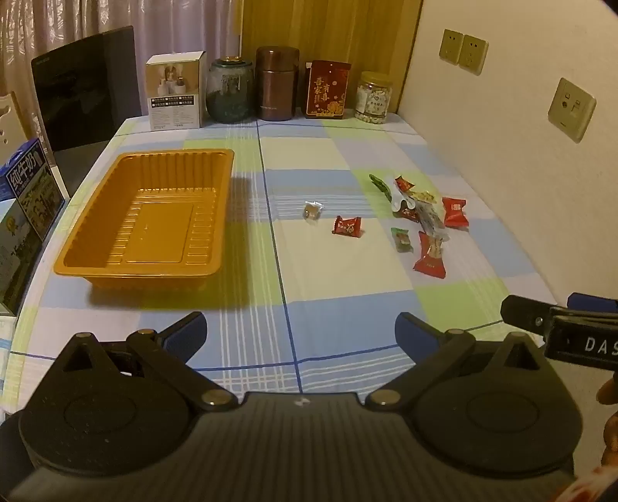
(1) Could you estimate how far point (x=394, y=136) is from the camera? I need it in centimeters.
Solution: 71.9 cm.
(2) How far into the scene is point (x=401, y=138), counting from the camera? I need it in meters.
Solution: 0.718 m.
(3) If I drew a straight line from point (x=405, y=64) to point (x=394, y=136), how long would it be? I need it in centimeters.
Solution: 28.0 cm.
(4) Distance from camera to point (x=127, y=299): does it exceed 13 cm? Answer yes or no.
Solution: Yes.
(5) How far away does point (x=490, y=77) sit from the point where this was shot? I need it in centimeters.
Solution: 45.3 cm.
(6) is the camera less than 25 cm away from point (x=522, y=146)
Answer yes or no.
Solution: No.
